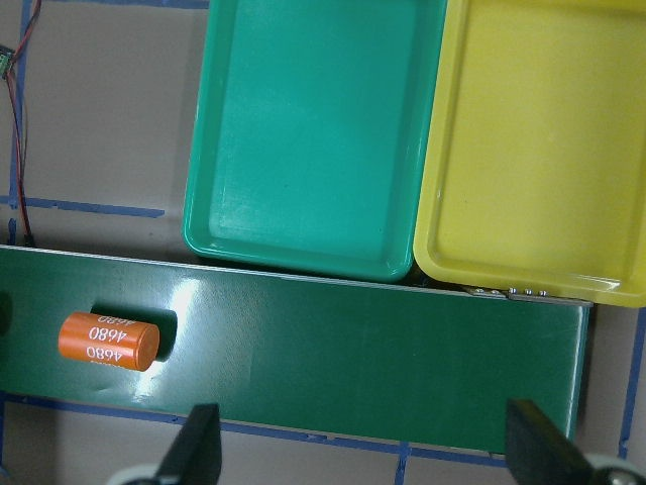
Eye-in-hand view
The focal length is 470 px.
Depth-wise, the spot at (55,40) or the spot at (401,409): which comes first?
spot at (401,409)
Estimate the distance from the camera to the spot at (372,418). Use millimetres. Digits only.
459
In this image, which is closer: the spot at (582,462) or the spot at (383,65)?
spot at (582,462)
